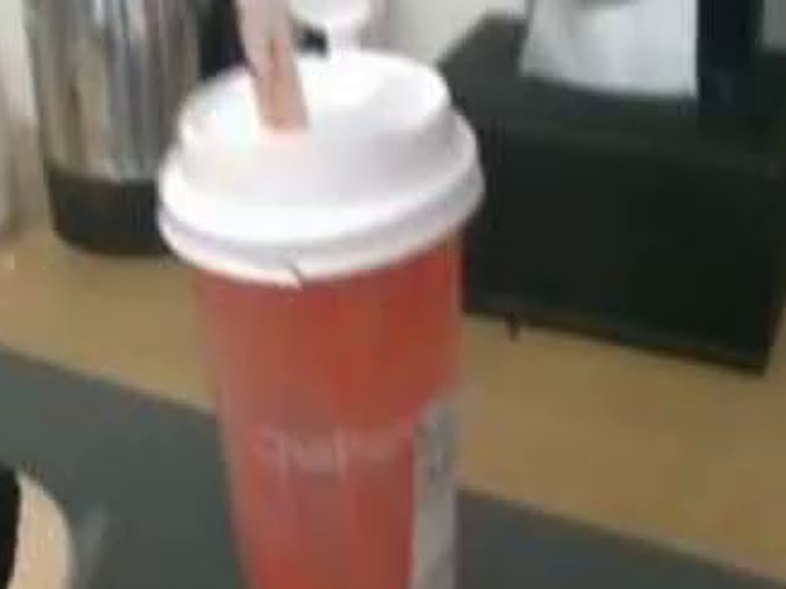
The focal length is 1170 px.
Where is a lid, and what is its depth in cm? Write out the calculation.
Position in the image: (354, 193)
Edge pixels: (160, 193), (473, 145)
Span in the image = √((473 − 160)² + (193 − 145)²) = 317 px
Real span ≈ 8.6 cm
Depth = focal length × real span / span in the image = 1170 × 8.6 / 317 = 31.7 cm
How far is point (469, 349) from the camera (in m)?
0.633
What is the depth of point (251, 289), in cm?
29.8
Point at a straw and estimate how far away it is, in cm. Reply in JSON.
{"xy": [265, 25], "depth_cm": 28.1}
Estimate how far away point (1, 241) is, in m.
0.762
